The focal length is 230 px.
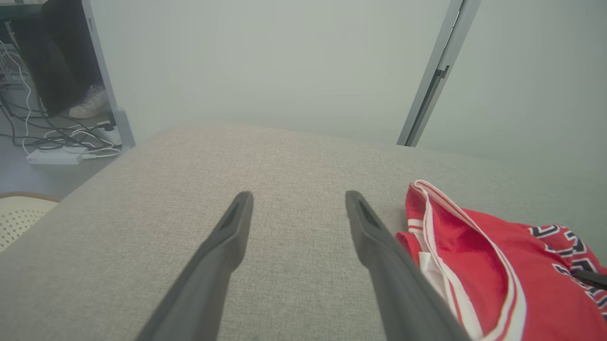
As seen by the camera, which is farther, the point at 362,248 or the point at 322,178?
the point at 322,178

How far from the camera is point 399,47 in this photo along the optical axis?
2.069 feet

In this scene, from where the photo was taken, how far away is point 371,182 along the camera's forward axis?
0.330m

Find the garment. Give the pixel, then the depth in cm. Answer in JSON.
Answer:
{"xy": [497, 264], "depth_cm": 20.3}

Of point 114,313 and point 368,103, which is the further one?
point 368,103

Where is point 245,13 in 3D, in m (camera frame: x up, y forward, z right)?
(0.448, 0.612, -0.159)

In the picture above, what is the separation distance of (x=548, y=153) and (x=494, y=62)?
388mm

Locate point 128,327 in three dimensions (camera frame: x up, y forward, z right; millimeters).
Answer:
(-107, 160, -127)

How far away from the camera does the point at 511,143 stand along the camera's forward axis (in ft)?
2.434

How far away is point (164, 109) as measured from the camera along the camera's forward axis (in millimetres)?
775

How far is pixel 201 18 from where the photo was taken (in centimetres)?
62.5

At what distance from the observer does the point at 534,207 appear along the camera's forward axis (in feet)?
1.069

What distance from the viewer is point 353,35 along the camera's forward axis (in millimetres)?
626

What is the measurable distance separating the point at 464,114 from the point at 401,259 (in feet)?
2.722

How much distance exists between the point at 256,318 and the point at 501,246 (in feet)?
0.788

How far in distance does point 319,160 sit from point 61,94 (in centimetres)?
159.4

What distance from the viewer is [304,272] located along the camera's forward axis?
20.5 centimetres

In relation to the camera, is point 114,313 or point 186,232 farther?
point 186,232
